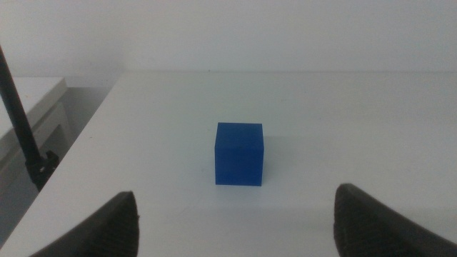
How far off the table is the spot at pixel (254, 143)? 0.053 m.
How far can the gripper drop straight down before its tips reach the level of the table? 0.154 m.
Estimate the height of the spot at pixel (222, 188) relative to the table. 0.000 m.
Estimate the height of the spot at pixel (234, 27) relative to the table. 0.083 m.
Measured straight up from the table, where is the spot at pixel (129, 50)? 0.041 m.
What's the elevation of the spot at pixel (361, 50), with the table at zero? 0.039 m.
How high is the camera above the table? 0.242 m.
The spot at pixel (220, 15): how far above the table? 0.105 m.
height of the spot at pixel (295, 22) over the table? 0.092 m.
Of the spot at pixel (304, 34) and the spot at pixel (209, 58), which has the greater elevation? The spot at pixel (304, 34).
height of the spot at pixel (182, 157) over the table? 0.000 m.
